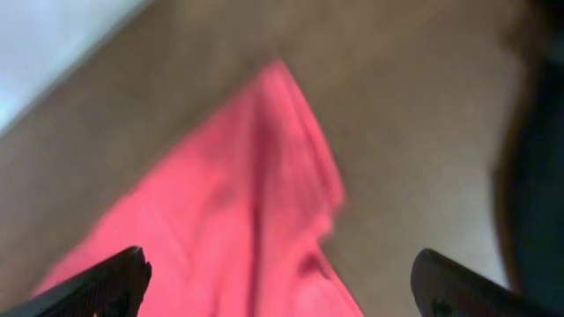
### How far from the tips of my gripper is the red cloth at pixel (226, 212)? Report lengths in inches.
around 5.2 inches

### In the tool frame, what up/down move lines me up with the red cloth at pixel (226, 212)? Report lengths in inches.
2.3 inches down

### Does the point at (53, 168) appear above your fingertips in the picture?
yes

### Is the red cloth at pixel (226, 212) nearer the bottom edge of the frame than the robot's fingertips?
no

